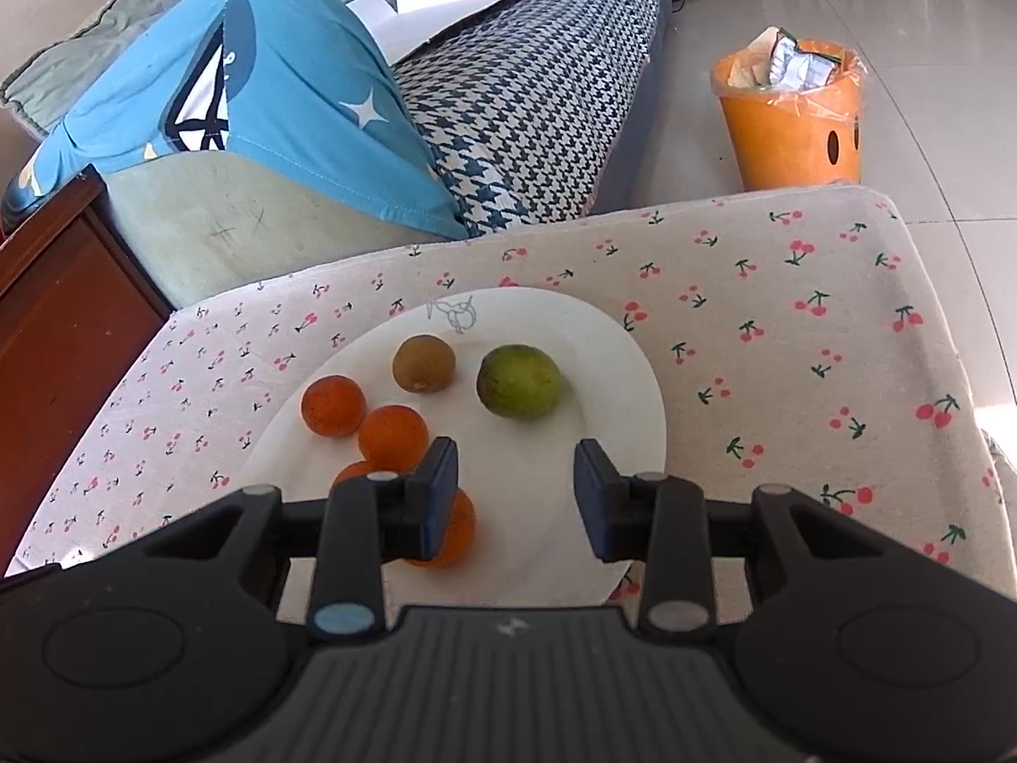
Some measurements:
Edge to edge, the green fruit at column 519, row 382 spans 3.4 centimetres.
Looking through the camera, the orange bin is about 57.0 centimetres away.
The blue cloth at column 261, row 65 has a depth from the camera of 29.4 centimetres.
